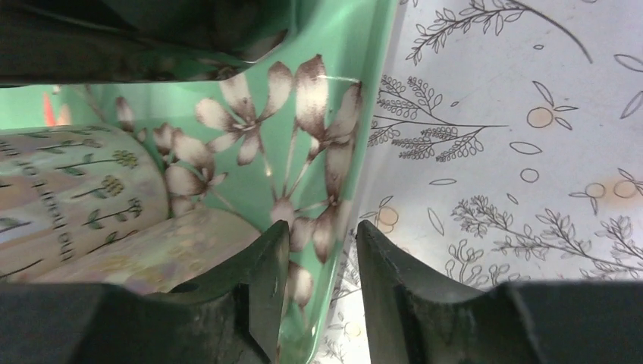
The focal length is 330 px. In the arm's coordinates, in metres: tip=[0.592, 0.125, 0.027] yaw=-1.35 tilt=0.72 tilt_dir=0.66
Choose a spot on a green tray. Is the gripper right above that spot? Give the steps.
Green tray: pixel (322, 67)
Going straight down, the gripper lands at: (332, 217)
Error right in the image ≈ -0.004 m
Error up in the image ≈ 0.070 m
Image right, in the arm's axes = (cos(yaw), sin(yaw)) = (cos(-1.35), sin(-1.35)) = (0.219, -0.976)
Image up, in the arm's axes = (-sin(yaw), cos(yaw)) = (0.976, 0.219)
Move = error right · image right + error up · image up = -0.004 · (0.219, -0.976) + 0.070 · (0.976, 0.219) = (0.067, 0.019) m
New position = tip + move = (0.592, 0.125) + (0.067, 0.019) = (0.659, 0.144) m
Distance to move = √(0.067² + 0.019²) = 0.070 m
Lined up (within 0.02 m)? 0.070 ≥ 0.02, so no
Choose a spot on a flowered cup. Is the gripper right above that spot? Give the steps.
Flowered cup: pixel (83, 195)
Going straight down, the gripper lands at: (332, 217)
Error right in the image ≈ -0.110 m
Error up in the image ≈ 0.012 m
Image right, in the arm's axes = (cos(yaw), sin(yaw)) = (cos(-1.35), sin(-1.35)) = (0.219, -0.976)
Image up, in the arm's axes = (-sin(yaw), cos(yaw)) = (0.976, 0.219)
Move = error right · image right + error up · image up = -0.110 · (0.219, -0.976) + 0.012 · (0.976, 0.219) = (-0.012, 0.110) m
New position = tip + move = (0.592, 0.125) + (-0.012, 0.110) = (0.580, 0.235) m
Distance to move = √((-0.012)² + 0.110²) = 0.111 m
Lined up (within 0.02 m)? 0.111 ≥ 0.02, so no
